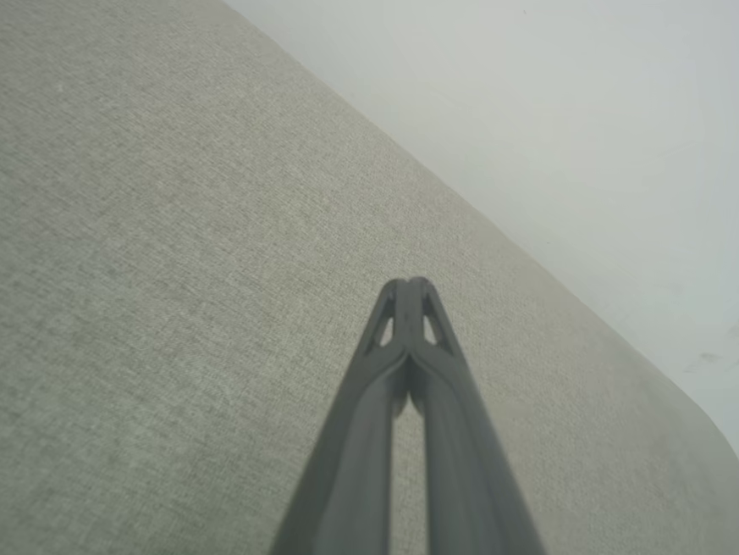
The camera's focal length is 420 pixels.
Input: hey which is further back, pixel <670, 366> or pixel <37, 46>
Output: pixel <670, 366>
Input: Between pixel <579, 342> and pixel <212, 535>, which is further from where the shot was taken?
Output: pixel <579, 342>
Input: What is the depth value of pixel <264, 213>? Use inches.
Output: 9.7 inches
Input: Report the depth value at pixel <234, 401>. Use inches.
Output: 7.1 inches
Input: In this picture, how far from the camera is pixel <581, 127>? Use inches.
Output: 22.3 inches
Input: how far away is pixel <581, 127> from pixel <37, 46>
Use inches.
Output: 23.7 inches
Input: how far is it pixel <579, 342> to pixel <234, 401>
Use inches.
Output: 13.3 inches
